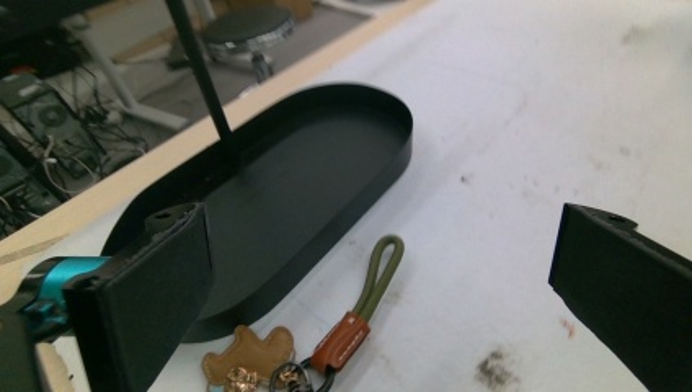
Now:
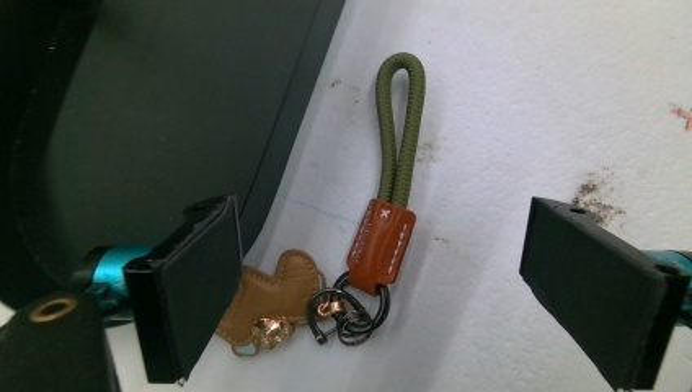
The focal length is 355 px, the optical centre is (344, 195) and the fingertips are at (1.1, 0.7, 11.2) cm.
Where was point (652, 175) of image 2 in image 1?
[542, 360]
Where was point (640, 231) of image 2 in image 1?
out of view
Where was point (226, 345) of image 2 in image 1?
[204, 381]
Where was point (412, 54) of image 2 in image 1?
[400, 237]
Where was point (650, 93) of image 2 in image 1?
[547, 306]
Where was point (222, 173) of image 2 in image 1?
[262, 270]
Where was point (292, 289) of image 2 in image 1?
[270, 354]
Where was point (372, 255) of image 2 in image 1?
[332, 346]
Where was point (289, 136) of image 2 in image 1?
[310, 261]
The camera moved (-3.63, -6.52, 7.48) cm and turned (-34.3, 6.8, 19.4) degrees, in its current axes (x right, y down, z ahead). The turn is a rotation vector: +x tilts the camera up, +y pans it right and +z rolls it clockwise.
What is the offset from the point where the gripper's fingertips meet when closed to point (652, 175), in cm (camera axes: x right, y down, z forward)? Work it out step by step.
Match in image 1: (542, 360)
Lens distortion: small
With the camera's turn undone = (542, 360) rotated by (34.3, -6.8, -19.4) degrees = (489, 76)
Shift in x = 489 - 652 = -163 px
Pixels from centre = 489 - 344 = 145 px
Depth = (focal length * move right - pixels from centre * move ahead) / shift = (355 * (-3.63) - 145 * 7.48) / (-163) = (-1288.65 - 1084.6) / (-163) = -2373.25 / (-163) = 14.6 cm
Right of the camera = (x - centre x) * depth / focal length = (652 - 344) * 14.6 / 355 = 12.7 cm
Down from the camera = (y - centre y) * depth / focal length = (175 - 195) * 14.6 / 355 = -0.8 cm
From the fingertips = (right, down, depth) - fingertips = (12.7, -0.8, 14.6) - (1.1, 0.7, 11.2) = (11.6, -1.5, 3.4) cm
Between the fingers? no
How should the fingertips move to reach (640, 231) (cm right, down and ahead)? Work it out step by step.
Match in image 1: out of view, so can't triangulate
Estimated depth ~ 14.5 cm
Right of the camera ~ 12.3 cm
Down from the camera ~ 1.5 cm
From the fingertips = (right, down, depth) - fingertips = (12.3, 1.5, 14.5) - (1.1, 0.7, 11.2) = (11.2, 0.8, 3.3) cm
Between the fingers? no
